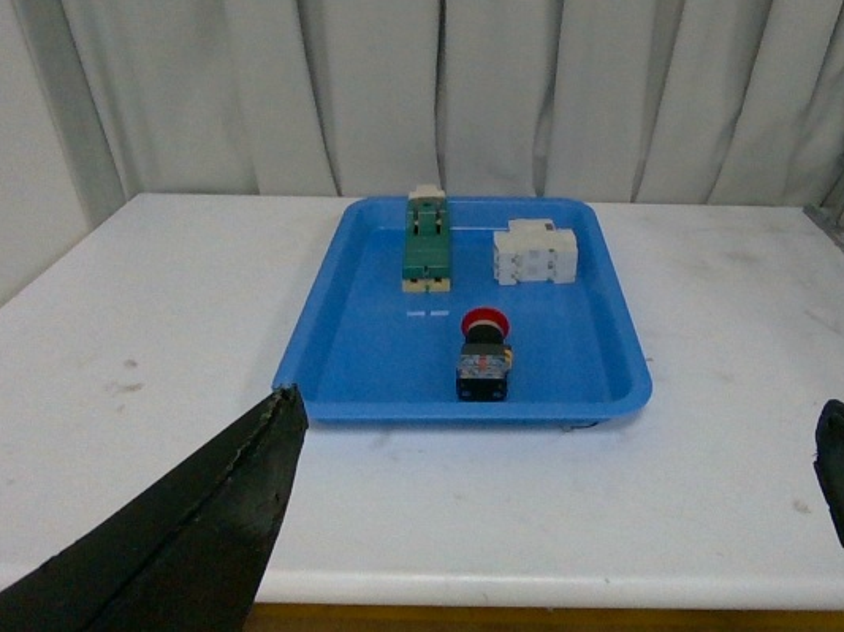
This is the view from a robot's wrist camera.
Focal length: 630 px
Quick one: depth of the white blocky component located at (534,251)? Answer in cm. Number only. 59.1
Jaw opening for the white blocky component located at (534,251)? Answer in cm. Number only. 7.7
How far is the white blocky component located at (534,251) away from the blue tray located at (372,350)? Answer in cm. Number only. 17.7
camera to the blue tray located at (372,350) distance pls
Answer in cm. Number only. 51.1
